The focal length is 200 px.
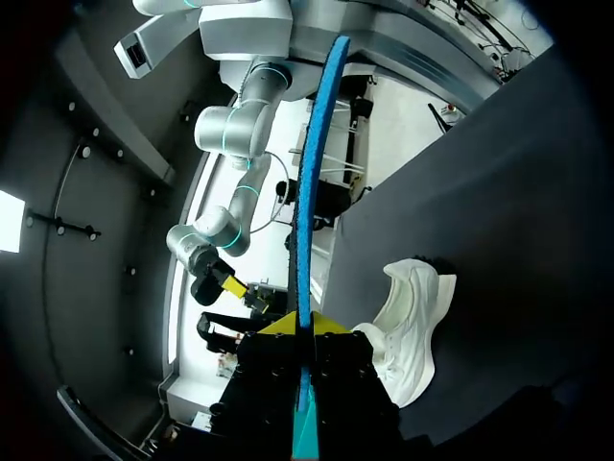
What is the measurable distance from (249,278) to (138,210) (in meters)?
2.15

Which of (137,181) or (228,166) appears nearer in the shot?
(137,181)

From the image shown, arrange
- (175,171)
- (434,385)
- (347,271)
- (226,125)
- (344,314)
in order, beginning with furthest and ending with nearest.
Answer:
(175,171) → (347,271) → (344,314) → (226,125) → (434,385)

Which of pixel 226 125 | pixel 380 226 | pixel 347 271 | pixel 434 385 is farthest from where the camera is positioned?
pixel 347 271

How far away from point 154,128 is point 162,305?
2.78 meters

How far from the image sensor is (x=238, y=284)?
1.102ft

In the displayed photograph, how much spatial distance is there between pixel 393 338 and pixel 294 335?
238 millimetres

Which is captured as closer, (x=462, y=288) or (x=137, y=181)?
(x=462, y=288)

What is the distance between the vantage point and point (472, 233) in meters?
0.24

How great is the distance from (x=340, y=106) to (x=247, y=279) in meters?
3.67

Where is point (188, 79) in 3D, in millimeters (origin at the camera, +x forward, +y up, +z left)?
(2304, 2740, 2053)

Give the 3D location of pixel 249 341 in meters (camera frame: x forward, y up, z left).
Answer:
(0.078, -0.047, 0.025)

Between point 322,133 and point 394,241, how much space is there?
0.48 metres

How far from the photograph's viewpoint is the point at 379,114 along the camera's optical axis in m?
2.66

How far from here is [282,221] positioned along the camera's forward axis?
129.78 inches

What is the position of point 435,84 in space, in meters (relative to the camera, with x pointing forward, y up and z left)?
(0.402, 0.475, -0.407)

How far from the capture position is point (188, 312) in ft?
9.58

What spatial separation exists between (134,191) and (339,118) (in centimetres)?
411.1

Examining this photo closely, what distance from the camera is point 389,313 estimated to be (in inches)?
11.82

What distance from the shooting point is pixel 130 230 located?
87.46 inches

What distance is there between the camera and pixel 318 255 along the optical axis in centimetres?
329.8

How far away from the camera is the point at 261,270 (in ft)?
10.40

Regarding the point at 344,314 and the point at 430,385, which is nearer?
the point at 430,385
